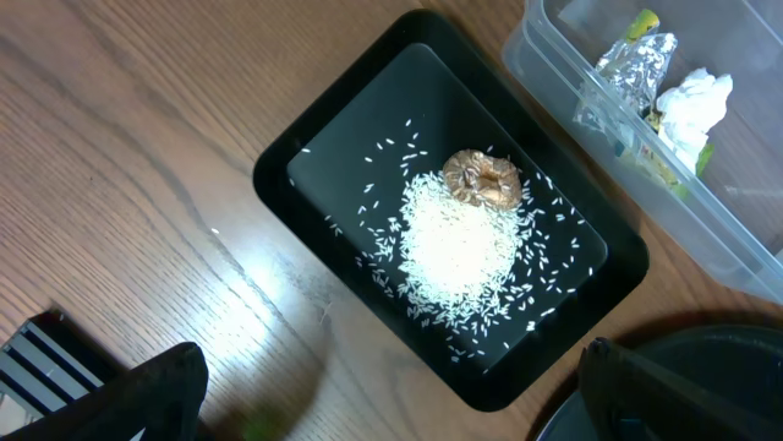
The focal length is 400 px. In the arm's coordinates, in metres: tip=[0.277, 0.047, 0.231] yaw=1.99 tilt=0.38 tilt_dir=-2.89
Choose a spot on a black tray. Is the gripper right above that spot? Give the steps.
Black tray: at (422, 87)
Going straight down, the gripper lands at: (374, 238)
Offset right in the image ~ 0.038 m
Offset up in the image ~ 0.123 m
Image right, in the arm's axes = (cos(yaw), sin(yaw)) = (cos(1.99), sin(1.99)) = (-0.407, 0.913)
Image up, in the arm's axes = (-sin(yaw), cos(yaw)) = (-0.913, -0.407)
Move = offset right * image right + offset up * image up = 0.038 * (-0.407, 0.913) + 0.123 * (-0.913, -0.407) = (-0.128, -0.015) m
New position = tip + move = (0.277, 0.047) + (-0.128, -0.015) = (0.149, 0.032) m
Length of the move = sqrt((-0.128)**2 + (-0.015)**2) = 0.129 m
Lined up (within 0.02 m)? 0.129 >= 0.02, so no
